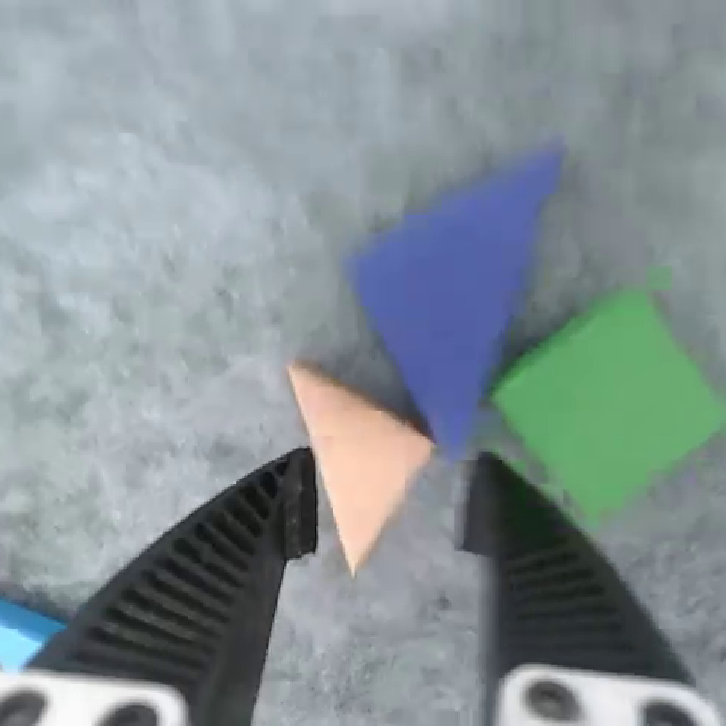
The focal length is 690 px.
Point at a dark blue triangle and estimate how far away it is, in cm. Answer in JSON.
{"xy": [457, 301], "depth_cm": 14.1}
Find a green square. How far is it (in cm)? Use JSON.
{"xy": [610, 401], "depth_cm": 13.9}
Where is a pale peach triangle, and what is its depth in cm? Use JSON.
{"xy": [360, 456], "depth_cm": 14.9}
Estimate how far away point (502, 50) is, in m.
0.136
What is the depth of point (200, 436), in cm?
15.5
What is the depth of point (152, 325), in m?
0.150
